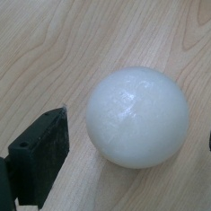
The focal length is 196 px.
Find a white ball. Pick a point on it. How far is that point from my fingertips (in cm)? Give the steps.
Where the fingertips would meet: pixel (135, 120), depth ≈ 11.4 cm
White ball: pixel (136, 117), depth ≈ 11.4 cm
Ahead = object depth - fingertip depth = 11.4 - 11.4 = 0.0 cm
Right of the fingertips ≈ 0.1 cm
Down from the fingertips ≈ -0.2 cm
Straight-line distance = √(ahead² + right² + down²) = √(0.0² + 0.1² + (-0.2)²) = 0.2 cm
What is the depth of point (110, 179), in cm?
14.2
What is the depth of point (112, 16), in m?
0.179
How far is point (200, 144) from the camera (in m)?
0.142
